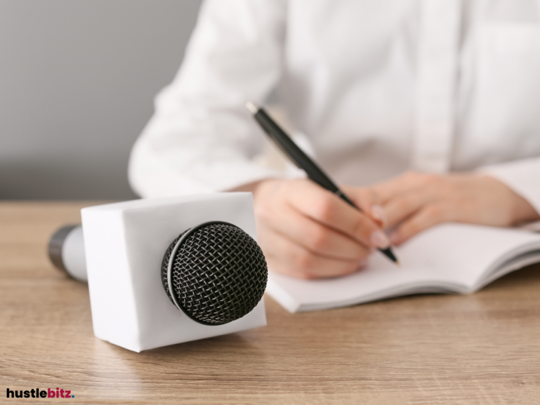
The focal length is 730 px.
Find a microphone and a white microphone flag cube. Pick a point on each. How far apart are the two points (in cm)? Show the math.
Microphone: pixel (190, 269), depth ~ 35.0 cm
White microphone flag cube: pixel (139, 267), depth ~ 35.6 cm
Offset in the image plane ~ 2.6 cm
Depth offset = 35.6 - 35.0 = 0.6 cm
Total distance = sqrt(offset in the image plane**2 + depth offset**2) = sqrt(2.6**2 + 0.6**2) = 2.7 cm
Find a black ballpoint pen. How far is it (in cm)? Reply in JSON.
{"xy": [302, 160], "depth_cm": 48.4}
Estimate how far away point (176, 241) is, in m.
0.363
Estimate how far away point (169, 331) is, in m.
0.366
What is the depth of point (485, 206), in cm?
60.6
